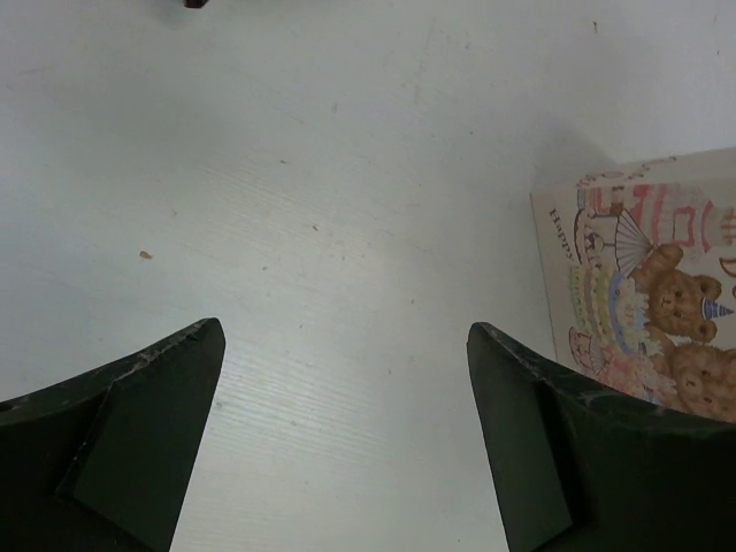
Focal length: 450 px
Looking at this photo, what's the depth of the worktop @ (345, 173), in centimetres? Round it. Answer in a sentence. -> The worktop @ (345, 173) sits 31 centimeters from the camera.
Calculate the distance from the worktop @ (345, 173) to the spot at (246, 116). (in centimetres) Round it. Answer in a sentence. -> Going straight from the worktop @ (345, 173) to the spot at (246, 116) covers 7 centimeters.
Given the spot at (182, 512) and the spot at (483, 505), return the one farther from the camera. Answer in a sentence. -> Of the pair the spot at (182, 512) and the spot at (483, 505), the one farther out is the spot at (483, 505).
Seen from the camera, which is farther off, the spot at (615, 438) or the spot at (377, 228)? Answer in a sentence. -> In this photo, of the spot at (615, 438) and the spot at (377, 228), the more distant one is the spot at (377, 228).
